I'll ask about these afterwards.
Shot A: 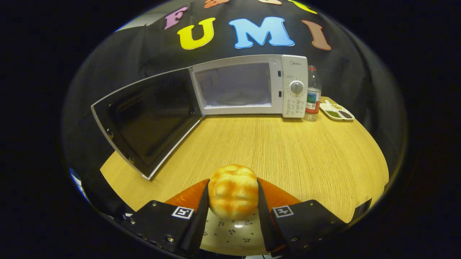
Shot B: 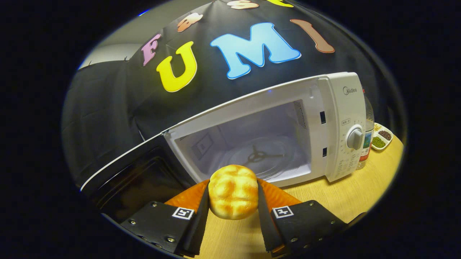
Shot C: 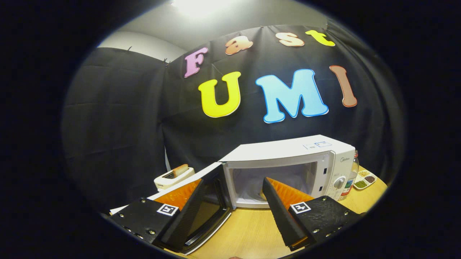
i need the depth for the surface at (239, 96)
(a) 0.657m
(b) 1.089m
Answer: a
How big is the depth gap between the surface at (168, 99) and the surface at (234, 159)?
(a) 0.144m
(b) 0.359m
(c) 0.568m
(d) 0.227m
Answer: c
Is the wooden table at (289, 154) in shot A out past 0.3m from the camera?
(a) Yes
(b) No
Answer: b
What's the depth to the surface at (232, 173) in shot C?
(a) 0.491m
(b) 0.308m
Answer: b
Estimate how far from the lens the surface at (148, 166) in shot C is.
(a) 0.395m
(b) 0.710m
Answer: b
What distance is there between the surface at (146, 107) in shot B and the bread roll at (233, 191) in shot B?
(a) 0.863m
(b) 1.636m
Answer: a
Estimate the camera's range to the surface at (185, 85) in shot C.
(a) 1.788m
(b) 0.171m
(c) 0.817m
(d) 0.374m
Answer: c
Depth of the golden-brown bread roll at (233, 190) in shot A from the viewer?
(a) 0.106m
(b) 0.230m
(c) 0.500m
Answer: a
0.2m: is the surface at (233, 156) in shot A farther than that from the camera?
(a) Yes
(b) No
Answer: a
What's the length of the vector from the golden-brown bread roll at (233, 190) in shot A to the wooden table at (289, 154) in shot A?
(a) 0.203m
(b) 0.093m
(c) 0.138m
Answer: a
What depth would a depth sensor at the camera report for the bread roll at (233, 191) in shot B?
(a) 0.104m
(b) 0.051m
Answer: a
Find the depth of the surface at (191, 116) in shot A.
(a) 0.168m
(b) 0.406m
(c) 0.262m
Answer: b
